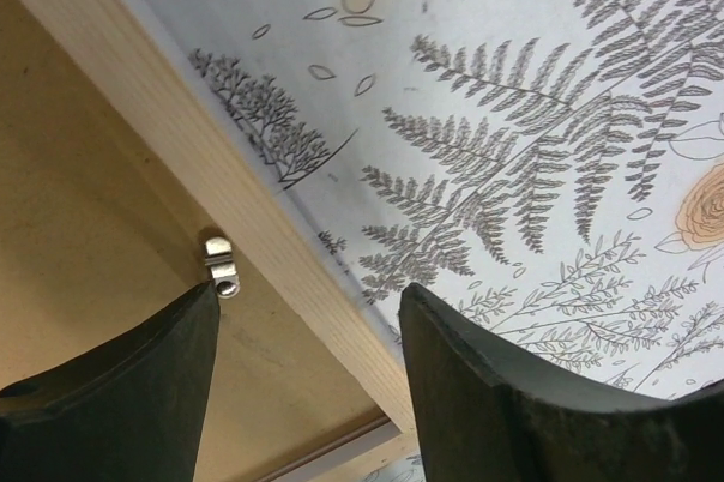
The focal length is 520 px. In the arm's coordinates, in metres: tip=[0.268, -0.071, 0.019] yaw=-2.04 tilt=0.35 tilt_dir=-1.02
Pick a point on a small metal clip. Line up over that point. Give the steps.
Small metal clip: pixel (218, 246)
Where the gripper would land: (307, 295)
Error right in the picture ≈ -0.023 m
Error up in the picture ≈ 0.017 m
Picture right, in the arm's axes = (cos(yaw), sin(yaw)) = (cos(-2.04), sin(-2.04)) = (-0.452, -0.892)
Picture up, in the arm's axes = (-sin(yaw), cos(yaw)) = (0.892, -0.452)
Move = error right * picture right + error up * picture up = -0.023 * (-0.452, -0.892) + 0.017 * (0.892, -0.452) = (0.026, 0.013) m
Target = tip + move = (0.268, -0.071) + (0.026, 0.013) = (0.294, -0.058) m
Length of the move = sqrt(0.026^2 + 0.013^2) = 0.029 m
Already lined up (within 0.02 m)? 0.029 >= 0.02, so no
